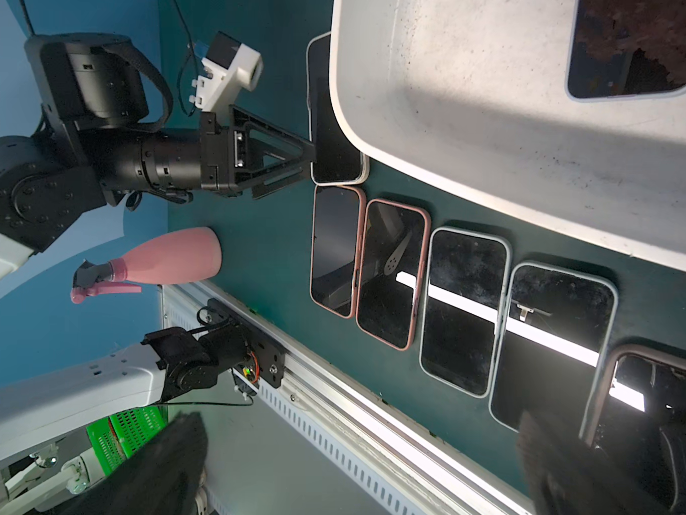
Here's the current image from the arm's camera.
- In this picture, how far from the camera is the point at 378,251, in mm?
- 368 mm
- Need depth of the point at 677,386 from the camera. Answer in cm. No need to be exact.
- 23 cm
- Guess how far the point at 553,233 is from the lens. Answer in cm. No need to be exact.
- 27 cm
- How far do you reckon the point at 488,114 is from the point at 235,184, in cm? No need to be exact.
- 22 cm
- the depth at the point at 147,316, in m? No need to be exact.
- 0.76 m
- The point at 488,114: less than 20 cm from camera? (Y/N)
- N
